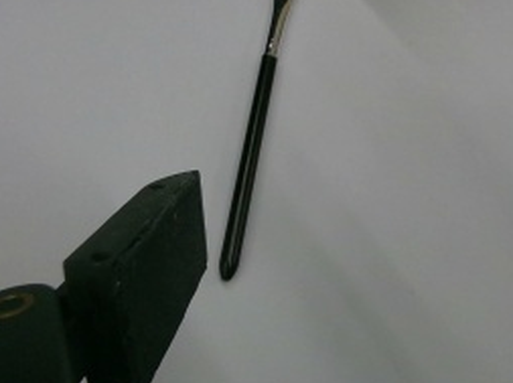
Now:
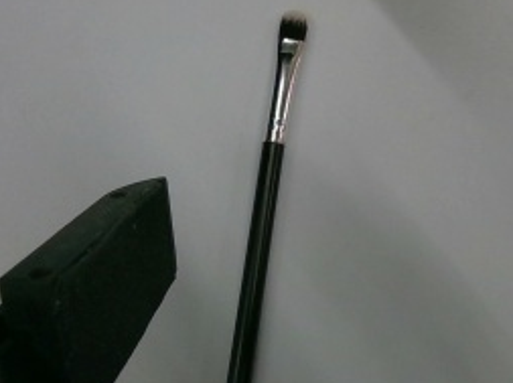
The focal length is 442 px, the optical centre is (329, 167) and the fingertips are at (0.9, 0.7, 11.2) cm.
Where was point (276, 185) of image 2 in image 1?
[270, 86]
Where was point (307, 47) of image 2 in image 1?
[295, 1]
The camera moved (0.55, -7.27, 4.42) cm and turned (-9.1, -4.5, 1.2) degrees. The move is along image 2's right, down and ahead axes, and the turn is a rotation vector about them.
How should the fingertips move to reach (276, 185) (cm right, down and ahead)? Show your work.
In image 1: (270, 86)
Lens distortion: small
Without the rotation = (270, 86) rotated by (9.1, 4.5, -1.2) degrees = (301, 12)
Disparity in y = 12 - 185 = -173 px
Pixels from centre = 12 - 167 = -155 px
Depth = (focal length · move down - pixels from centre · move ahead) / disparity = (442 · (-7.27) - (-155) · 4.42) / (-173) = (-3213.34 - (-685.1)) / (-173) = -2528.24 / (-173) = 14.6 cm
Right of the camera = (x - centre x) · depth / focal length = (276 - 329) · 14.6 / 442 = -1.8 cm
Down from the camera = (y - centre y) · depth / focal length = (185 - 167) · 14.6 / 442 = 0.6 cm
From the fingertips = (right, down, depth) - fingertips = (-1.8, 0.6, 14.6) - (0.9, 0.7, 11.2) = (-2.7, -0.1, 3.4) cm
Between the fingers? no
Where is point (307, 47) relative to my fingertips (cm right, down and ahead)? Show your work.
In image 1: (295, 1)
Lens distortion: small
Without the rotation = (295, 1) rotated by (9.1, 4.5, -1.2) degrees = (324, -84)
Disparity in y = -84 - 47 = -131 px
Pixels from centre = -84 - 167 = -251 px
Depth = (focal length · move down - pixels from centre · move ahead) / disparity = (442 · (-7.27) - (-251) · 4.42) / (-131) = (-3213.34 - (-1109.42)) / (-131) = -2103.92 / (-131) = 16.1 cm
Right of the camera = (x - centre x) · depth / focal length = (307 - 329) · 16.1 / 442 = -0.8 cm
Down from the camera = (y - centre y) · depth / focal length = (47 - 167) · 16.1 / 442 = -4.4 cm
From the fingertips = (right, down, depth) - fingertips = (-0.8, -4.4, 16.1) - (0.9, 0.7, 11.2) = (-1.7, -5.1, 4.9) cm
Between the fingers? no
